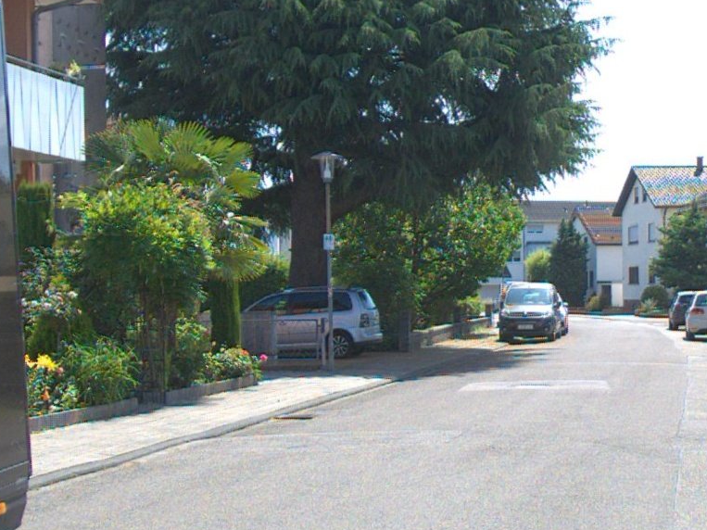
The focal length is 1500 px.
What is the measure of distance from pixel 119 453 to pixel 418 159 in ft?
61.2

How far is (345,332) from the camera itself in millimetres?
35832

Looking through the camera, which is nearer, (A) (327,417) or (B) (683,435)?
(B) (683,435)

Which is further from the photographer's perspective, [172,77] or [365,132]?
[172,77]

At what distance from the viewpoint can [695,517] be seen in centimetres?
1018

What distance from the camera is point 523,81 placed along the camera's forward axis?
1336 inches

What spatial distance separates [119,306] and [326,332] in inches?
439

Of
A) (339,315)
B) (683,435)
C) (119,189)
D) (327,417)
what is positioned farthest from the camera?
(339,315)

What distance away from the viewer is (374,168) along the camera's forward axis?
34397 mm

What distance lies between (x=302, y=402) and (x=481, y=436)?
6929 millimetres

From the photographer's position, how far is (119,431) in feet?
57.0

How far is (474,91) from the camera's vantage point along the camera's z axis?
3458 cm

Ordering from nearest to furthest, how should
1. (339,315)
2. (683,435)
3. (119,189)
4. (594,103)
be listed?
1. (683,435)
2. (119,189)
3. (339,315)
4. (594,103)

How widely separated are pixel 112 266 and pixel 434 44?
47.8 feet

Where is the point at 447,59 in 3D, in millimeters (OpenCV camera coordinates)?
(2010, -4166, 31906)

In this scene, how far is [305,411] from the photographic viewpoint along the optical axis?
21.2m

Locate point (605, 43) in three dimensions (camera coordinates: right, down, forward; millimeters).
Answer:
(6453, -5408, 38075)

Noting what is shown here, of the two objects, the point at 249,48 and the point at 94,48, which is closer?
the point at 249,48

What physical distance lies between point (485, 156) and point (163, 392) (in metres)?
14.4

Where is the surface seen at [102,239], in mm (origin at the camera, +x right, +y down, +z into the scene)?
(-3323, -320, 20168)

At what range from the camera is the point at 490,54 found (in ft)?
106

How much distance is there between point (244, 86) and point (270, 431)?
15909 mm

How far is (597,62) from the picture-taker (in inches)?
1493
